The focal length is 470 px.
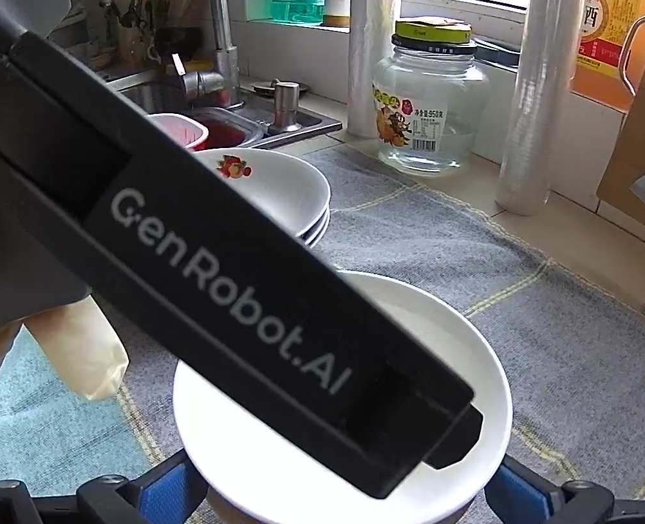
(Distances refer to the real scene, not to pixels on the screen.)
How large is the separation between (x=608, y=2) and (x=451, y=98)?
181 millimetres

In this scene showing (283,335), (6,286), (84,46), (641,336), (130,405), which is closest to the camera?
(283,335)

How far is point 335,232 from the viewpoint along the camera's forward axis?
0.366m

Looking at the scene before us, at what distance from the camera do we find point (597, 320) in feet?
0.935

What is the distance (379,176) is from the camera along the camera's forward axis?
0.446 meters

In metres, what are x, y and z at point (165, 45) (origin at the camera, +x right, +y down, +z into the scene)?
(-0.325, -0.461, 0.891)

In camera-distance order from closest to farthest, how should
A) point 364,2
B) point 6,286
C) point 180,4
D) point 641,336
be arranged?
point 6,286
point 641,336
point 364,2
point 180,4

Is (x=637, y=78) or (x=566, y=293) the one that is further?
(x=637, y=78)

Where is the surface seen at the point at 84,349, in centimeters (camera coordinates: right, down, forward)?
(-6.2, 2.0, 11.1)

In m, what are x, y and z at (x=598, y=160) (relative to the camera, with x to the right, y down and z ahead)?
(0.256, -0.105, 0.391)

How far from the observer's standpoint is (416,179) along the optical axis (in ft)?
1.478

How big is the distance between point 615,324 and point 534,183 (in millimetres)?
153

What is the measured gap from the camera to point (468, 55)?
1.334 feet

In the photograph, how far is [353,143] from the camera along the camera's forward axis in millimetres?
527

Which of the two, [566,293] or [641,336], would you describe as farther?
[566,293]

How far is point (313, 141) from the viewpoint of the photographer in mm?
536

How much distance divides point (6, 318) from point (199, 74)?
0.616 meters

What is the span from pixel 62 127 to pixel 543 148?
393 mm

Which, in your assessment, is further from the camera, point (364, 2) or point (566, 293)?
point (364, 2)

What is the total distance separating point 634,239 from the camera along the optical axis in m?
0.381

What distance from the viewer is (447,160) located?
0.453 meters

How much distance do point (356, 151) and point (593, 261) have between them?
26.4cm

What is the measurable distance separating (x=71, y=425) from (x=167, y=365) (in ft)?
0.215
